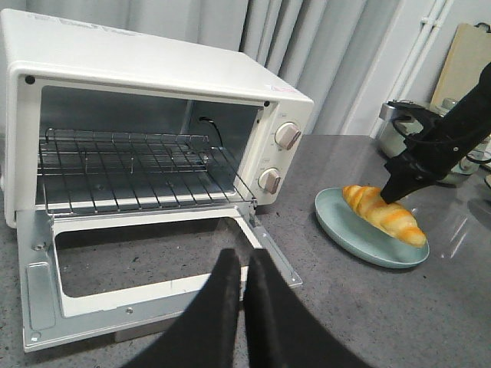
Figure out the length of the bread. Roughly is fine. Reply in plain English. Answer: around 15 cm
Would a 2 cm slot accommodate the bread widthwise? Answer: no
